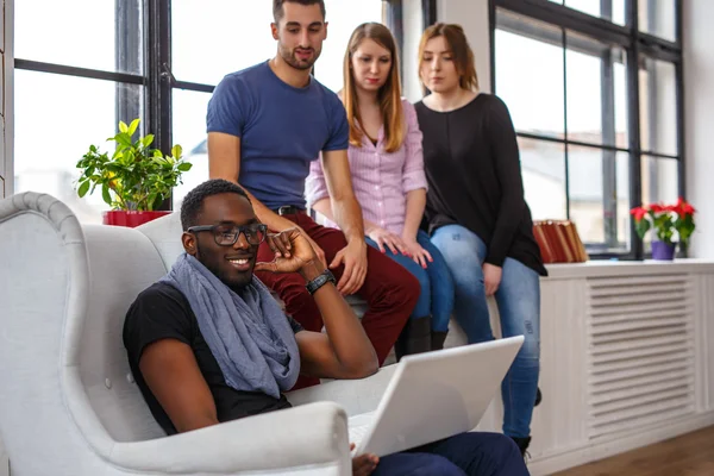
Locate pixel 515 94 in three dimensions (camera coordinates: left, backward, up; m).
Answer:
(-0.77, -4.19, 0.70)

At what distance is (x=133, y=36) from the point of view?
2783 millimetres

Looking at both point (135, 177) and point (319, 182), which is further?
point (319, 182)

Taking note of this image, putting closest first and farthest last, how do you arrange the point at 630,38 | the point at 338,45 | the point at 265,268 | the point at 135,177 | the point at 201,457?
the point at 201,457 → the point at 265,268 → the point at 135,177 → the point at 338,45 → the point at 630,38

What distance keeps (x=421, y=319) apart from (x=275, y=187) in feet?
1.96

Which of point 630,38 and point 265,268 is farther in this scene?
point 630,38

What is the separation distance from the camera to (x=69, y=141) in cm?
262

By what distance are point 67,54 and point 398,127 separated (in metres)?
1.04

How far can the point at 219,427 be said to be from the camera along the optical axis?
4.41 feet

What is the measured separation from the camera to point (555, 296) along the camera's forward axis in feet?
11.8

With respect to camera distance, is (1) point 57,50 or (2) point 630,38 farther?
(2) point 630,38

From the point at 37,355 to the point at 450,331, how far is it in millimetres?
1726

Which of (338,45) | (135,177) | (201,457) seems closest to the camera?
(201,457)

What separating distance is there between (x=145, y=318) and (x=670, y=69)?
4563 mm

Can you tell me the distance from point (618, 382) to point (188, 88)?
2.32 metres

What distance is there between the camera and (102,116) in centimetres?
270

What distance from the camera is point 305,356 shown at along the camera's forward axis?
1.90m

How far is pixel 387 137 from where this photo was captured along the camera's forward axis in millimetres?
2789

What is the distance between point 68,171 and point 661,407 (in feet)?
9.84

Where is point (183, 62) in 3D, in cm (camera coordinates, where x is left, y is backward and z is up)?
(58, -289, 59)

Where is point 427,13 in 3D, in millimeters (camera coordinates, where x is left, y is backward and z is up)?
(-304, -3711, 964)

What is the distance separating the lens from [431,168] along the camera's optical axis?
313 centimetres

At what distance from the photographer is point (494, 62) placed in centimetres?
397
